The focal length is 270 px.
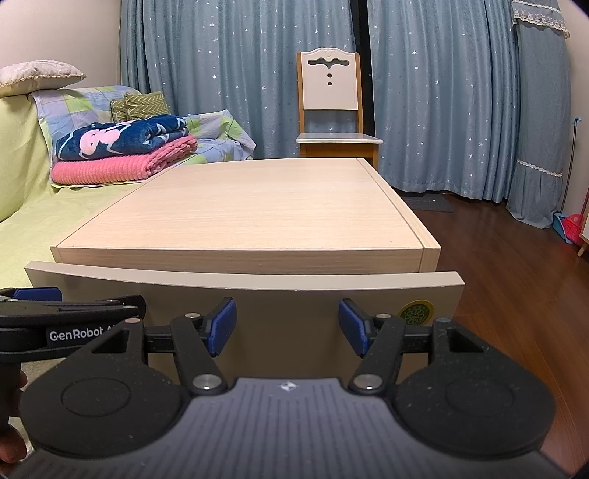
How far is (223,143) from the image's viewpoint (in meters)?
1.456

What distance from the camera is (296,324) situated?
157mm

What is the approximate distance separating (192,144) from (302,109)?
0.783 m

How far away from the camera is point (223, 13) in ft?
4.431

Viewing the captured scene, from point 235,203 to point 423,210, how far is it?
1.524m

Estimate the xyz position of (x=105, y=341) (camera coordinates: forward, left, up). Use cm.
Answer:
(6.9, 5.8, -3.4)

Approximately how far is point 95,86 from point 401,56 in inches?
78.98

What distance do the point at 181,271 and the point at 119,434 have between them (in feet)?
0.677

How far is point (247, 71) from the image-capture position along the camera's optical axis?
154.4 centimetres

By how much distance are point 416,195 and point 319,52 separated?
1.156 meters

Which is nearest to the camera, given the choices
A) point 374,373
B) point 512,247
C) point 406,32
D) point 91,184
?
point 374,373

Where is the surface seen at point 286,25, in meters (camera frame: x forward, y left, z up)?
(1.381, 0.001, 1.326)

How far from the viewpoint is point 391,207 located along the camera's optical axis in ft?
0.924

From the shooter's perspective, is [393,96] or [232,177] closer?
[232,177]

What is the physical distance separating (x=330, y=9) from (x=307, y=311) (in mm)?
1881

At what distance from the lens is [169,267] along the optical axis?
0.231 metres

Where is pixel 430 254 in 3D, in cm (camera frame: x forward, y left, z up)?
(20.6, -11.9, -1.6)

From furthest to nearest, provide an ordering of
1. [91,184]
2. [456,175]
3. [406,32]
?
1. [456,175]
2. [406,32]
3. [91,184]

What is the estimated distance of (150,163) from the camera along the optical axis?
0.807 meters

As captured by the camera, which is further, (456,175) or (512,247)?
(456,175)

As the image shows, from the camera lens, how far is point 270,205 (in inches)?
11.86

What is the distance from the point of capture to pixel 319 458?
3.5 centimetres

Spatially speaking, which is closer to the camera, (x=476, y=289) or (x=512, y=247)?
(x=476, y=289)
